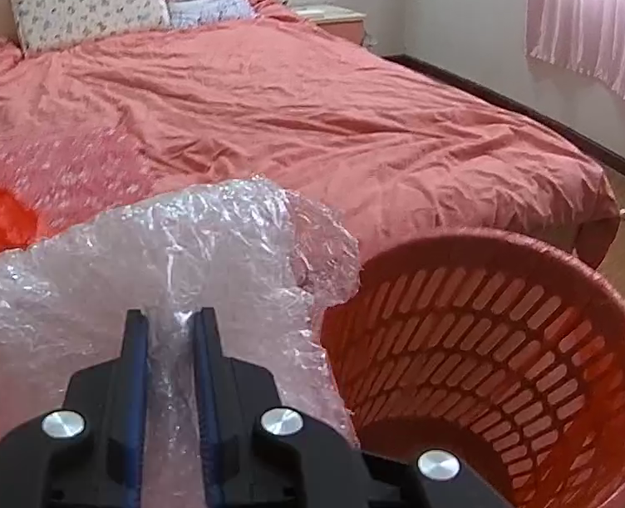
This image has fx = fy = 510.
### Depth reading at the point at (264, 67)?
I'd estimate 1.63m.

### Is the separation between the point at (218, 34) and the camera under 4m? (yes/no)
Yes

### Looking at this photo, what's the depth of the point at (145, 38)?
About 1.91m.

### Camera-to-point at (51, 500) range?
Close to 0.06m.

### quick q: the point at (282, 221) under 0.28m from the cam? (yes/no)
Yes

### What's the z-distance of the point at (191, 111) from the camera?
Maybe 1.29m.

